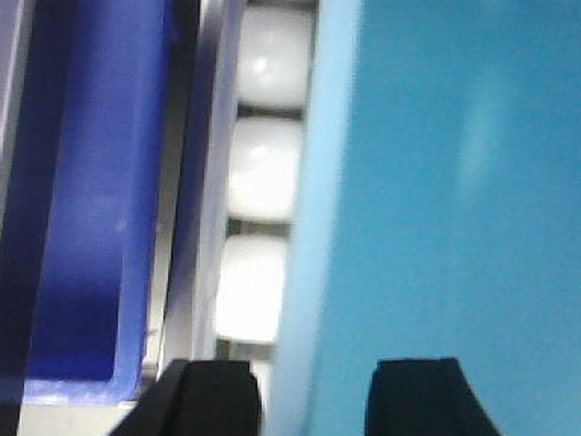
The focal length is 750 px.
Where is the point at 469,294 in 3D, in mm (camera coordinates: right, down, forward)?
(50, 21, 210)

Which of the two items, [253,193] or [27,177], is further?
[253,193]

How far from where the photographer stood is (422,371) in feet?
0.349

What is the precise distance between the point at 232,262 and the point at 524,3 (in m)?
0.116

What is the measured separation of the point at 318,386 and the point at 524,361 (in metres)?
0.057

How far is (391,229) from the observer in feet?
0.724

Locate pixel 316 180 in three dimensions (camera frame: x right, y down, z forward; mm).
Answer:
(4, -6, 113)

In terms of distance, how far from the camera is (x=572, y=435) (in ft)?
0.652

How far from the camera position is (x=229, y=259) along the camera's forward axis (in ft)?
0.763

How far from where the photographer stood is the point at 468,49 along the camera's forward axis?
219 mm

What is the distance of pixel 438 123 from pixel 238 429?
144 mm

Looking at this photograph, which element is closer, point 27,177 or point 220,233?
point 27,177

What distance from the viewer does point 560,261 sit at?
201mm

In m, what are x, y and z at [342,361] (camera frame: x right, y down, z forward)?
(0.015, 0.041, 0.217)

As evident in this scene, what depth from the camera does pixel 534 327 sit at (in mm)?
202

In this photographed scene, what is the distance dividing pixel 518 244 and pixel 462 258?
16 mm

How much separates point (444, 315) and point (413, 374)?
0.109 meters

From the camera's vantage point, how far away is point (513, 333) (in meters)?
0.204

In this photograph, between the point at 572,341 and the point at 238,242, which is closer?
the point at 572,341

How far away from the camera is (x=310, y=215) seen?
11.5cm

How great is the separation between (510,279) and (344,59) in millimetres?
114
